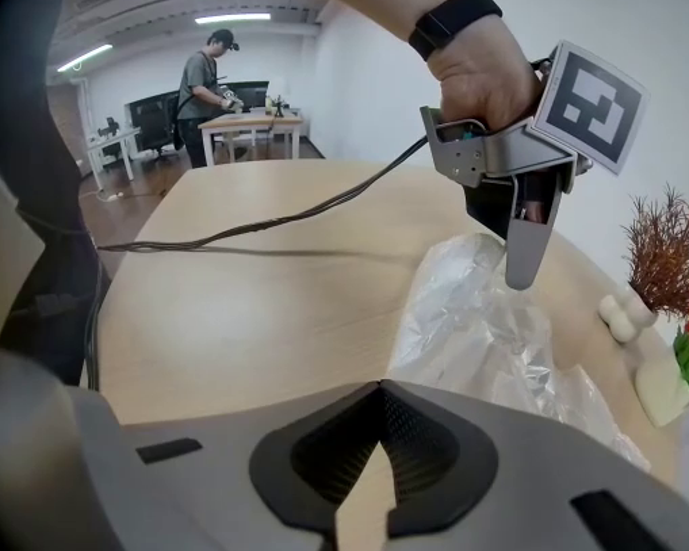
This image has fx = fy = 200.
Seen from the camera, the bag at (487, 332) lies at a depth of 17 cm.
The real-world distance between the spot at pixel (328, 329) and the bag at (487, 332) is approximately 15 cm.
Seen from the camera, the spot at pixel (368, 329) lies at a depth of 18 cm.
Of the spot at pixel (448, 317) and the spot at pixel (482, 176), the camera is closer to the spot at pixel (482, 176).
